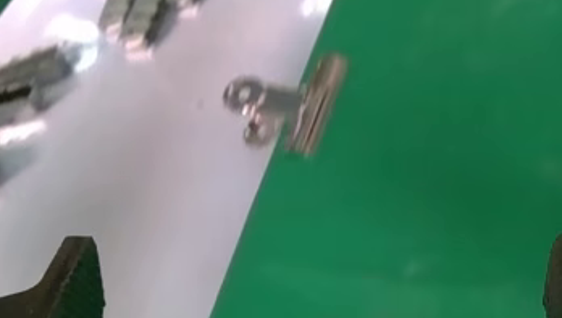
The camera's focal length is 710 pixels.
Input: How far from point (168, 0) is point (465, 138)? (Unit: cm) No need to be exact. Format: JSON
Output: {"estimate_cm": 45}
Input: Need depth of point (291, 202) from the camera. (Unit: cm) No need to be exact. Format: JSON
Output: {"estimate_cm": 37}
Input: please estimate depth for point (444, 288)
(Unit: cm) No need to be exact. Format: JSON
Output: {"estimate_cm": 31}
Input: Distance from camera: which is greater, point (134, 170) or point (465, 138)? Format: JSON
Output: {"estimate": "point (134, 170)"}
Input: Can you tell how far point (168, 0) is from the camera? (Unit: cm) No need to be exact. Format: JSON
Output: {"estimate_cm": 73}
